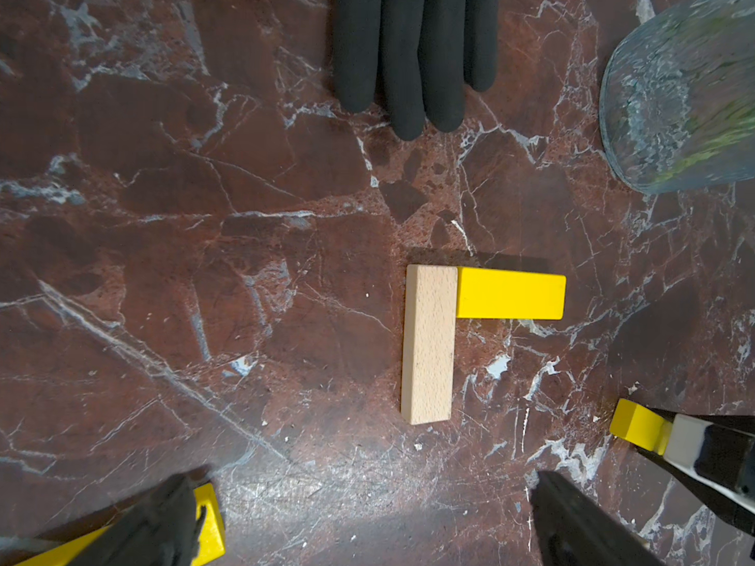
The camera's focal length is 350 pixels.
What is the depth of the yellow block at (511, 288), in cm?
22.1
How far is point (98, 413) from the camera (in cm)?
16.0
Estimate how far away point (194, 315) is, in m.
0.173
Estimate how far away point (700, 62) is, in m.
0.213
